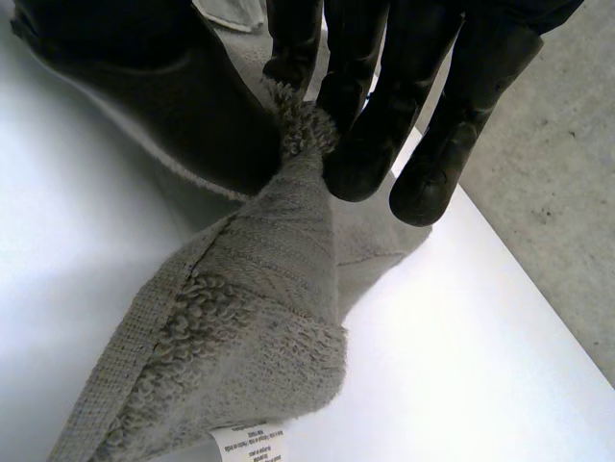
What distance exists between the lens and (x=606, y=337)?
53.3 cm

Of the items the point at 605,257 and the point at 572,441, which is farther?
the point at 605,257

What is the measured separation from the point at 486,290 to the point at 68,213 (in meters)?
0.454

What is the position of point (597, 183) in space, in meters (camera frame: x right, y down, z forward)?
(0.410, -0.062, 0.524)

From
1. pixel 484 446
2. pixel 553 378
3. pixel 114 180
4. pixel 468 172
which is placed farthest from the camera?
pixel 468 172

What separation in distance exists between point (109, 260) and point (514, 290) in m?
0.520

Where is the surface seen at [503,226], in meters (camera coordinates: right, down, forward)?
(0.322, -0.002, 0.610)

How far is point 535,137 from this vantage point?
56.9 cm

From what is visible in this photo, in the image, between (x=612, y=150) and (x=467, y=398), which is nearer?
(x=467, y=398)

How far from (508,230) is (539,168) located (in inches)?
4.09

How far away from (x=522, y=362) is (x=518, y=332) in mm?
46

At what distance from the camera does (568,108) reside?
53.8 centimetres

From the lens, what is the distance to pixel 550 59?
1.798ft

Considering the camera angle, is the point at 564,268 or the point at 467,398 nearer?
the point at 467,398

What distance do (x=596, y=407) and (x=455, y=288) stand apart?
0.813 ft

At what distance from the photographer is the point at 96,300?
17.7cm

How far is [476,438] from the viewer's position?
31.4 centimetres

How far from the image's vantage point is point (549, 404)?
1.320 feet

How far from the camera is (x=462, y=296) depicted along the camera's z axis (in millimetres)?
426

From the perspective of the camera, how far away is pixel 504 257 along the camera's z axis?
573 mm

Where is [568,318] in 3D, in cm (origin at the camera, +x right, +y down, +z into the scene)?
(39.5, 13.5, 56.0)

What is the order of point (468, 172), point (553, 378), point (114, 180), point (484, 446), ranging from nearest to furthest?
point (114, 180)
point (484, 446)
point (553, 378)
point (468, 172)

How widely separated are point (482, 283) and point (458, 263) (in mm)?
44
